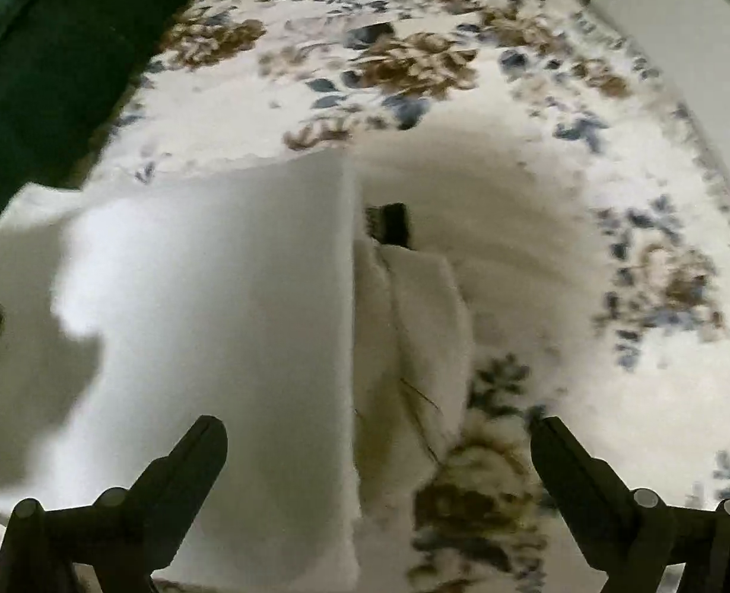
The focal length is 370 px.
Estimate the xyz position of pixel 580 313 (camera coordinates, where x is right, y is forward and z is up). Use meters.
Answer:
(0.180, 0.263, -0.014)

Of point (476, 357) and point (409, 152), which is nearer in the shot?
point (476, 357)

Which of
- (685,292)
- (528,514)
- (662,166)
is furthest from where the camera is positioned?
(662,166)

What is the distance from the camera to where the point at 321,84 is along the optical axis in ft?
1.087

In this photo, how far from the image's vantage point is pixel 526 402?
238 millimetres

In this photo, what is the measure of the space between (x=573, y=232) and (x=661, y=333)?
0.448ft

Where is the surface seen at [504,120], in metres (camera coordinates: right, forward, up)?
(0.145, 0.331, 0.188)

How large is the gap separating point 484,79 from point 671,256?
11.68 inches

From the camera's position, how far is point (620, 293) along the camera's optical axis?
272mm

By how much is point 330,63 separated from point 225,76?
0.121 meters

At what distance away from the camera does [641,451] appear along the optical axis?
0.740ft

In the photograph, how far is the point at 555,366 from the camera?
24.8 cm

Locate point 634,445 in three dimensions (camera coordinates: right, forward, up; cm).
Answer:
(23.0, 22.8, -12.7)

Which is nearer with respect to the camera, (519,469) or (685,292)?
(519,469)

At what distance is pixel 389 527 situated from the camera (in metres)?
0.210

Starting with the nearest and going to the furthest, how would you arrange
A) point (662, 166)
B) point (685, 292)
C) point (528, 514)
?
point (528, 514)
point (685, 292)
point (662, 166)

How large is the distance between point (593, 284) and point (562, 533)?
0.214 meters

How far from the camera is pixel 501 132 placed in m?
0.324

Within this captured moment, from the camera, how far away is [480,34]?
393mm

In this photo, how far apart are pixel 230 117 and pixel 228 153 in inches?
2.07

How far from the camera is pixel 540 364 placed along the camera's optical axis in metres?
0.248

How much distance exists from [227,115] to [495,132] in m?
0.271

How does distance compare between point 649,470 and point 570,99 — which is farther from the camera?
point 570,99
